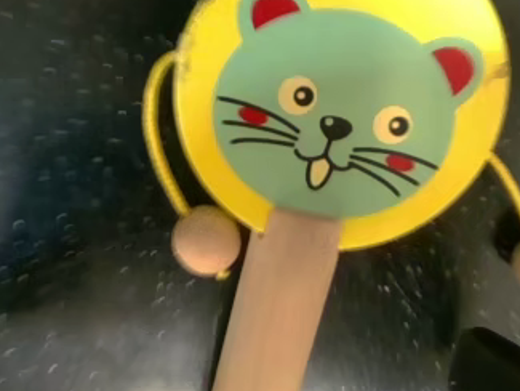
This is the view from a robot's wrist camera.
[request] Homework: in the wrist camera image, how far above or below the gripper axis is the round yellow wooden rattle drum at (336,96) in cm?
[reply] up by 4.5
[request] In the direction the gripper is pointing, how far off is the round yellow wooden rattle drum at (336,96) in cm? Number only.
[reply] 0.5
[request] Is the round yellow wooden rattle drum at (336,96) on the gripper's right or left side?
[reply] right
